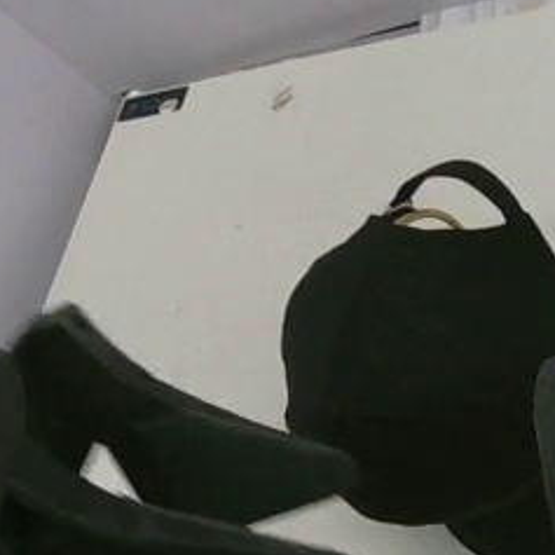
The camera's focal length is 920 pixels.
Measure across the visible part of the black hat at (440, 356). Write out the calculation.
Actual size ≈ 19.1 cm
Edge pixels: (399, 523), (487, 171)
Size in the image = √((487 - 399)² + (523 - 171)²) = 363 px
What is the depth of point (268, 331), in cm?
82.0
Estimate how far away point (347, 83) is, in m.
0.914
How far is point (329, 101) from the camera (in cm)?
91.7
